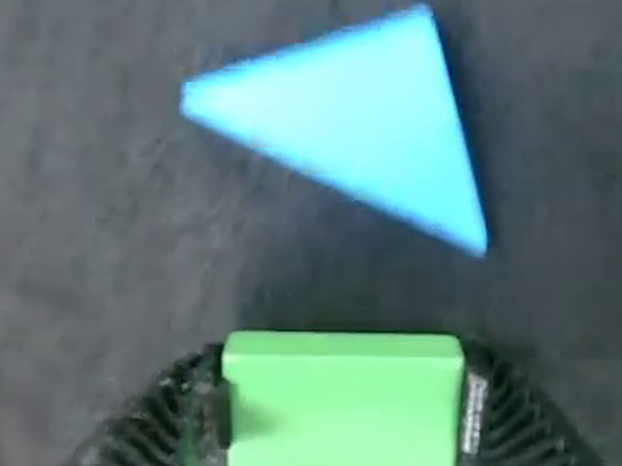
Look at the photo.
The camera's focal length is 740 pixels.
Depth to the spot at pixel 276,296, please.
12.5 centimetres
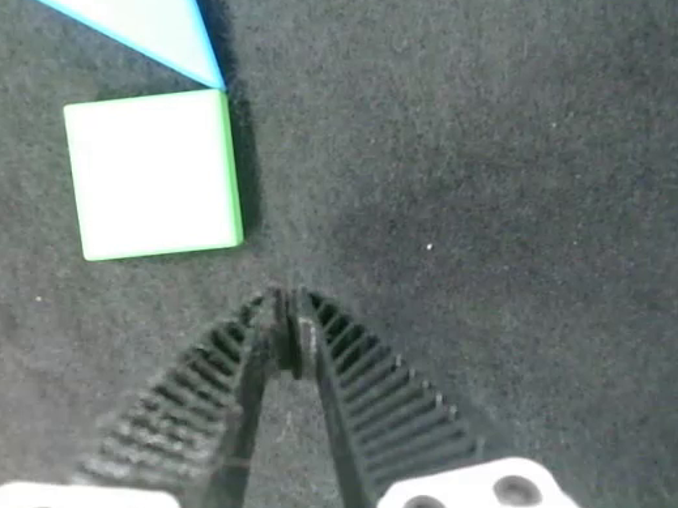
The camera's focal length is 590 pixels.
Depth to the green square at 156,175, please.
13.1 centimetres
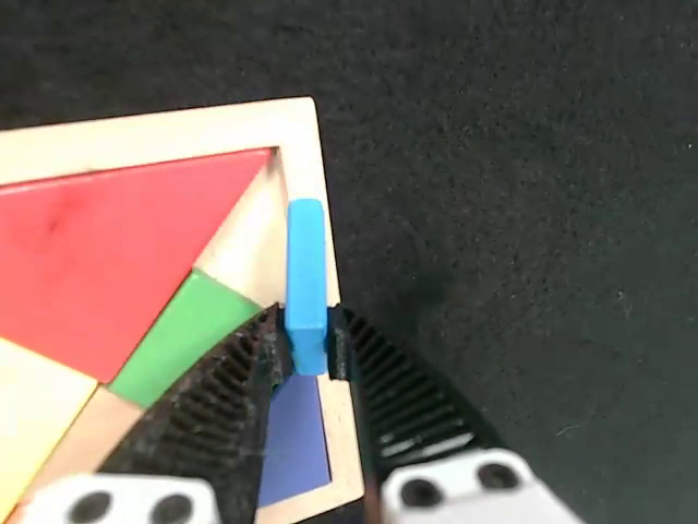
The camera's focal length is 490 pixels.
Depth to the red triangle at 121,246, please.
11.8 centimetres
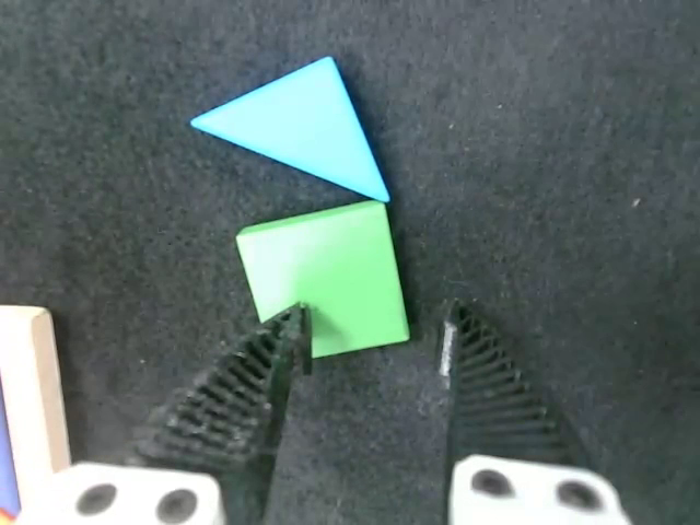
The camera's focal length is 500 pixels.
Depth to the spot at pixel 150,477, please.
7.6 centimetres
